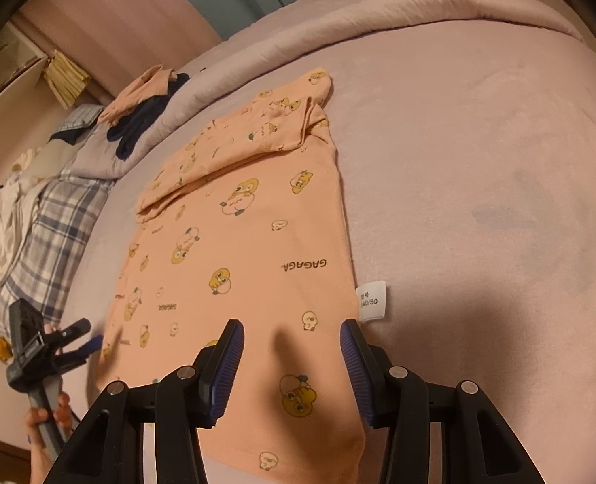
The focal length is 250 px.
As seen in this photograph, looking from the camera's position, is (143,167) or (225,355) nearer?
(225,355)

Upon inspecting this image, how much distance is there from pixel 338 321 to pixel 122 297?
10.87 inches

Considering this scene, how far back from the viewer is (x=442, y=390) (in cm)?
6.5

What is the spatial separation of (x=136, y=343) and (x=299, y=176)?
8.74 inches

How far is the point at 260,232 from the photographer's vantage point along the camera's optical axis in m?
0.19

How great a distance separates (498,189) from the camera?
0.362 ft

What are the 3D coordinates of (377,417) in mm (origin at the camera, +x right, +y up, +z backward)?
(25, -53, -59)

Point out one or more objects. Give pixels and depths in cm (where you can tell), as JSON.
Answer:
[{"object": "plaid pillow", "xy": [53, 226]}, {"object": "white size label", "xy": [370, 300], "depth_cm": 12.4}]

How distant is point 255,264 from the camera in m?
0.17

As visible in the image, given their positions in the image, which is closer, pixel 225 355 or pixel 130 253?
pixel 225 355

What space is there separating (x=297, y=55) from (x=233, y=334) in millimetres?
490

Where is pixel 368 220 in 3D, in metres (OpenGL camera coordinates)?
(0.044, 0.014, -0.151)

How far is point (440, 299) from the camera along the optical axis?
10.6cm

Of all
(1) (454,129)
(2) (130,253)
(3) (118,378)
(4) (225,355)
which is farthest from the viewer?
(2) (130,253)

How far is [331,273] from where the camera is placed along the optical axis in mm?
141

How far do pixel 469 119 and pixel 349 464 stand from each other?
23.9 cm

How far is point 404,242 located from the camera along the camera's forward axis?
0.431 ft

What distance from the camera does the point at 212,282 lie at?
187mm
